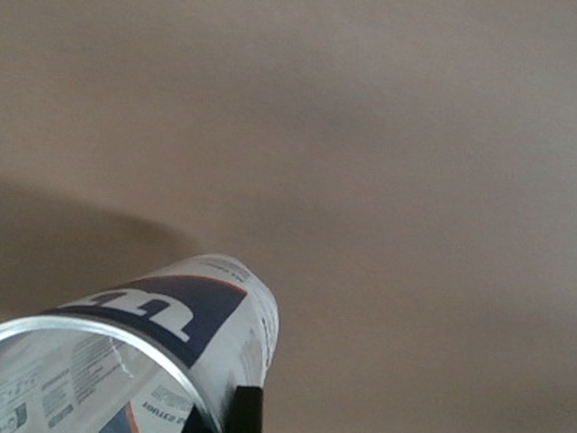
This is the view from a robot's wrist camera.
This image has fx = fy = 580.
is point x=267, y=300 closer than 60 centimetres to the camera Yes.
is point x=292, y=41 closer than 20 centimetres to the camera No.
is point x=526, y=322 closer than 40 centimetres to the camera No.
